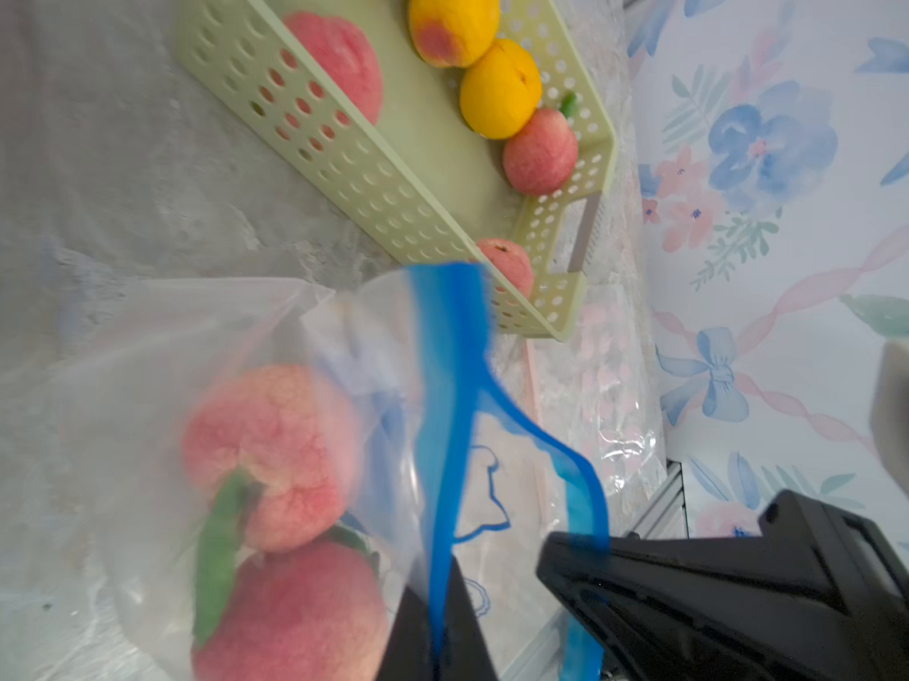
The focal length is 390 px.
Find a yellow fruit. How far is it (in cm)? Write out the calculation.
Pixel: (500, 87)
Opposite edges: (473, 65), (529, 118)
Span in the image = √((529 - 473)² + (118 - 65)²) = 77 px
True span ≈ 5.8 cm
Depth = focal length × true span / span in the image = 390 × 5.8 / 77 = 29.4 cm
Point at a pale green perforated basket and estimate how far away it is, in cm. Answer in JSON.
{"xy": [435, 168], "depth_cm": 31.4}
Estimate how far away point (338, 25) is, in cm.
19.8
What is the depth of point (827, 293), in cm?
50.3
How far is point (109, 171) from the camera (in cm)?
18.0
